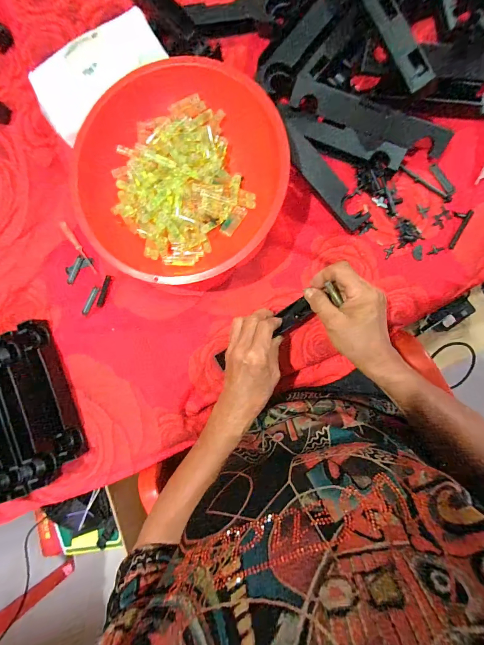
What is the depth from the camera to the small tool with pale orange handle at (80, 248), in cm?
41.8
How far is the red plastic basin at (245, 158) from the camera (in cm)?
36.6
